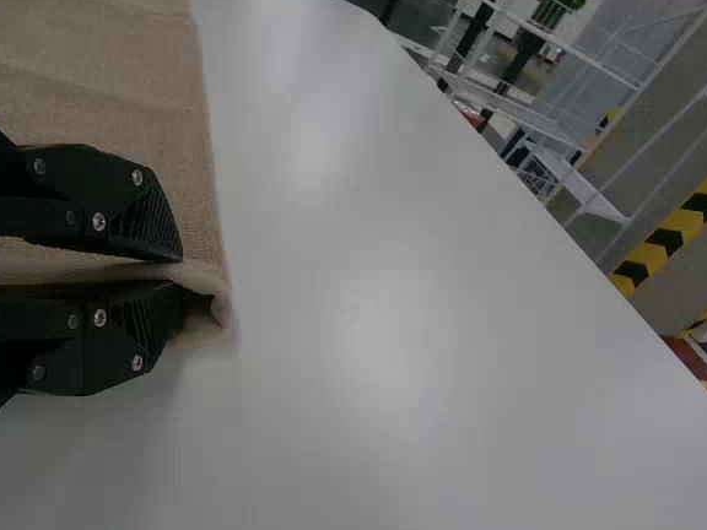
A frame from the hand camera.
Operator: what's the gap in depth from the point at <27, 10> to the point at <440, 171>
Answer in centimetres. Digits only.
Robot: 15.6
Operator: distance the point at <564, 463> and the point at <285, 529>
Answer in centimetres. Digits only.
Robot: 16.1
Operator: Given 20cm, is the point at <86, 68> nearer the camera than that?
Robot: no
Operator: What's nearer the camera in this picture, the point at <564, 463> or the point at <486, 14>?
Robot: point at <564, 463>
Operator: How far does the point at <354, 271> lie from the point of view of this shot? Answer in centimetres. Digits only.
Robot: 30.3
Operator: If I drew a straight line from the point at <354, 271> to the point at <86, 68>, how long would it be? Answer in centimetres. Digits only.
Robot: 22.8
